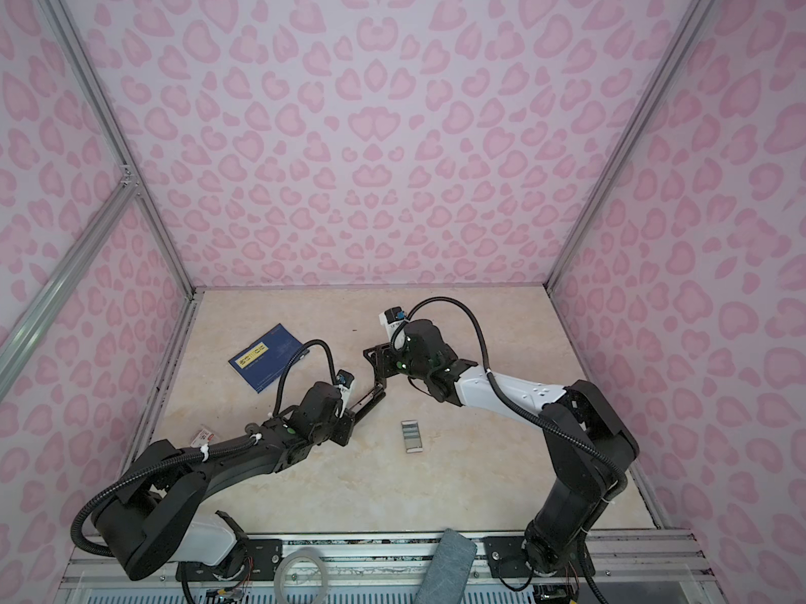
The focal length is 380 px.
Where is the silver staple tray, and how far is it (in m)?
(411, 432), 0.915 m
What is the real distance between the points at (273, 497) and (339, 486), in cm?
14.7
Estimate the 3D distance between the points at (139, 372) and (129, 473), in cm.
62.4
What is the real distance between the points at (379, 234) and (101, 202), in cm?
69.5
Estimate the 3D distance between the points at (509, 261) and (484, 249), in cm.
10.6
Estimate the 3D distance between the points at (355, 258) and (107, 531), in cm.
91.0
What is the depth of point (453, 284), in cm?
126.8
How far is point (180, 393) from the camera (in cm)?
99.5
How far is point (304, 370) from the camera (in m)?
1.037
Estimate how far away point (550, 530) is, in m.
0.629
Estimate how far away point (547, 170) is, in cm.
97.2
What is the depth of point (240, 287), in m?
1.252
